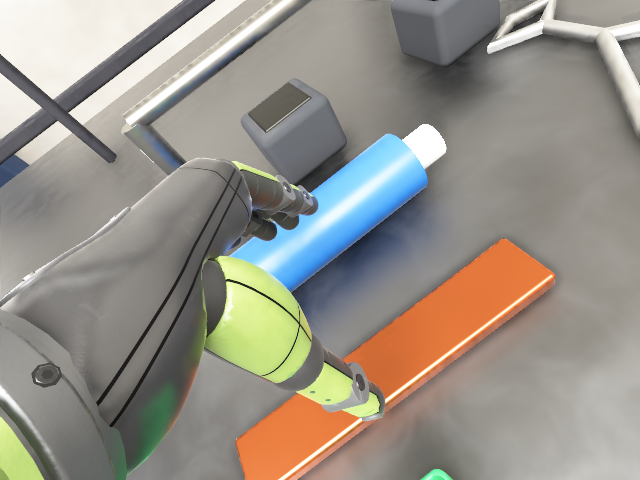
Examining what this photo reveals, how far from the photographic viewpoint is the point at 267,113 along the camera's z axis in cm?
43.7

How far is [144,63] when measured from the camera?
298.3 centimetres

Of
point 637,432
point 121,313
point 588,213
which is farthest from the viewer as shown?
point 588,213

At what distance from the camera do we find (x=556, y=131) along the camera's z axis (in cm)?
34.3

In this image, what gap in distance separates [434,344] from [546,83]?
0.321 metres

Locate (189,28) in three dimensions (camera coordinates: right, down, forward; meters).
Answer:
(-1.115, -1.806, 2.987)

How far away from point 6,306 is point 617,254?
0.343 meters

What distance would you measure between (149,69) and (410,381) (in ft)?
11.611

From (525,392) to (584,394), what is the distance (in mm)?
33

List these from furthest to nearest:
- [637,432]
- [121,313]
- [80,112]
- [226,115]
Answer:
1. [80,112]
2. [226,115]
3. [637,432]
4. [121,313]

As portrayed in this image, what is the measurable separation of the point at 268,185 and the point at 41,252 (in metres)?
0.746

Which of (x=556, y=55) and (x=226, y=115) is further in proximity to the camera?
(x=226, y=115)

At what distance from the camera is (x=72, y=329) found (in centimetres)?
6.5

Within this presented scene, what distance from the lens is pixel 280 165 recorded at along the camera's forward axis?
0.435 m

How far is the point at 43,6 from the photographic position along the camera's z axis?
2.514 m

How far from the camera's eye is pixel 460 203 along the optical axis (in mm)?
343

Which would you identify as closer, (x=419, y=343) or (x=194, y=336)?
(x=194, y=336)

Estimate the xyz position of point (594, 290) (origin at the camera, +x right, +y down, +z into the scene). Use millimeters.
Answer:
(199, 37, 254)

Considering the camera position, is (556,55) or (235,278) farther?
(556,55)

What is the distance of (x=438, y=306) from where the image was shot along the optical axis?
27.7cm

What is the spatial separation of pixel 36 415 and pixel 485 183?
36.6 centimetres

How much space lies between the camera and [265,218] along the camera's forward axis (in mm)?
221

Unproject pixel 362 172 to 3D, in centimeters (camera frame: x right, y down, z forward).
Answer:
(4.0, -6.3, 32.8)
